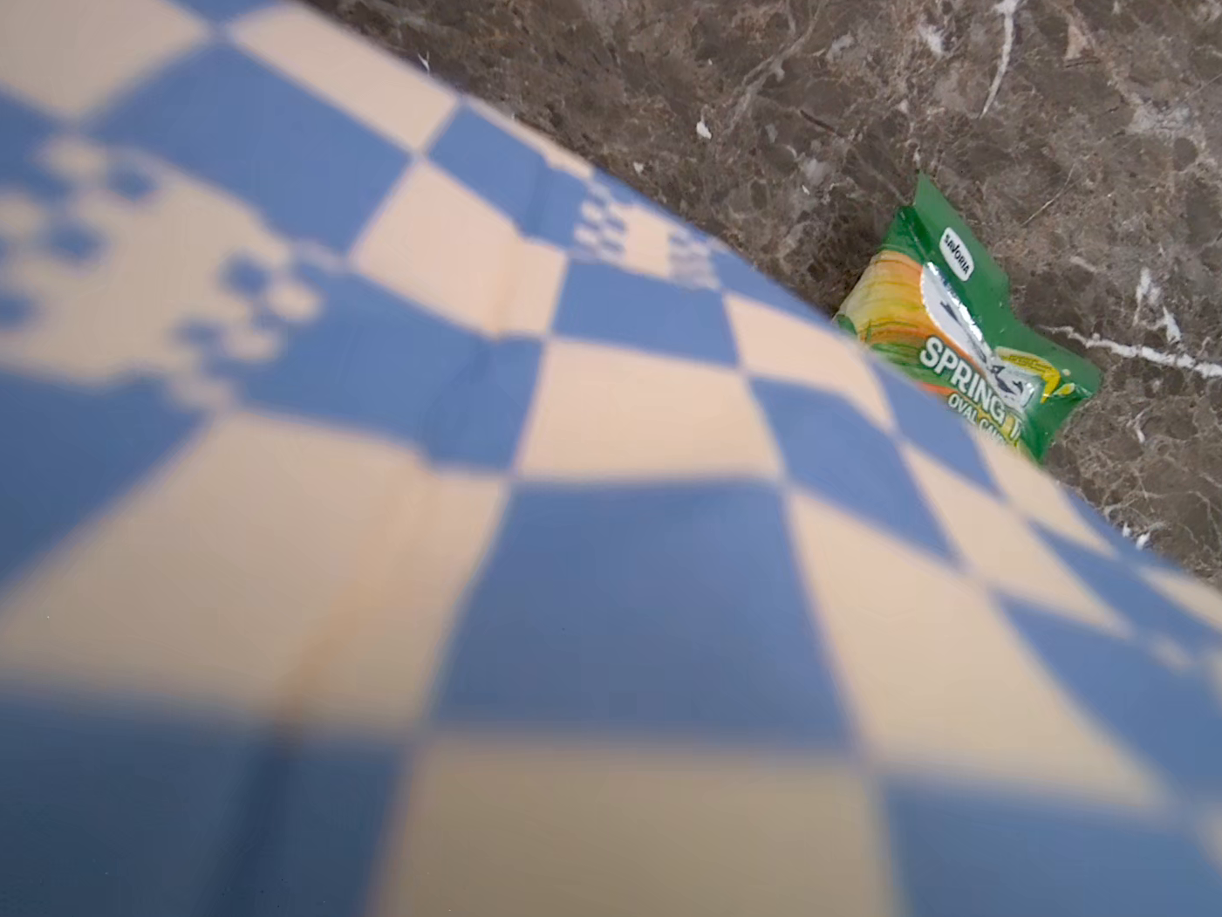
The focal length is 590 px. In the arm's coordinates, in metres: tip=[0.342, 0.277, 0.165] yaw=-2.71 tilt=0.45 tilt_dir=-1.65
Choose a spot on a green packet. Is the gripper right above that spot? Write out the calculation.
Green packet: at (929, 310)
Spot straight below the gripper: (572, 556)
Error right in the picture ≈ 0.136 m
Error up in the picture ≈ 0.092 m
Picture right, in the arm's axes = (cos(yaw), sin(yaw)) = (cos(-2.71), sin(-2.71)) = (-0.908, -0.418)
Picture up, in the arm's axes = (-sin(yaw), cos(yaw)) = (0.418, -0.908)
Move = error right × picture right + error up × picture up = 0.136 × (-0.908, -0.418) + 0.092 × (0.418, -0.908) = (-0.085, -0.140) m
Goal = tip + move = (0.342, 0.277) + (-0.085, -0.140) = (0.257, 0.137) m
Length of the move = √((-0.085)² + (-0.140)²) = 0.164 m
Lined up (within 0.02 m)? 0.164 ≥ 0.02, so no
